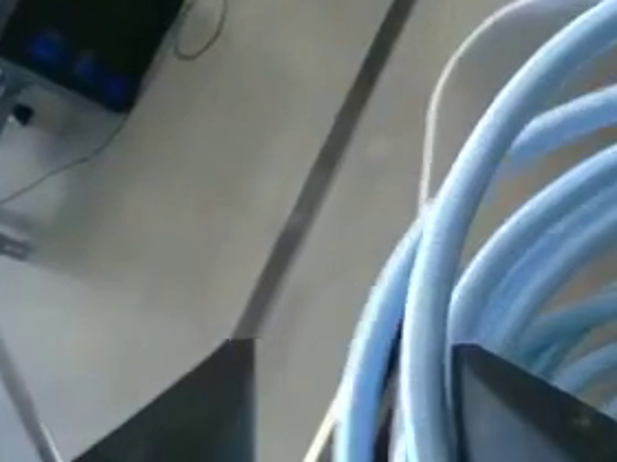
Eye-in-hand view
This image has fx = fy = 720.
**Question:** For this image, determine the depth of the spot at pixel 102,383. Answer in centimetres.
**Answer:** 202.9cm or so.

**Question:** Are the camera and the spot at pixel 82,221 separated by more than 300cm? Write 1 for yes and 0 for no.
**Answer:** 0

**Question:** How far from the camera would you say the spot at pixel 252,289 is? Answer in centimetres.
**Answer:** 170.3cm or so.

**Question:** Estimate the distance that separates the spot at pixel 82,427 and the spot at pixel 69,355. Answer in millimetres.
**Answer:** Somewhere around 273mm.

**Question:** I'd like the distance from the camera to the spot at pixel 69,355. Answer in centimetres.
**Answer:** Its depth is about 221.3cm.

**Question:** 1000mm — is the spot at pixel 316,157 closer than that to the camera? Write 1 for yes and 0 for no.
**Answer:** 0

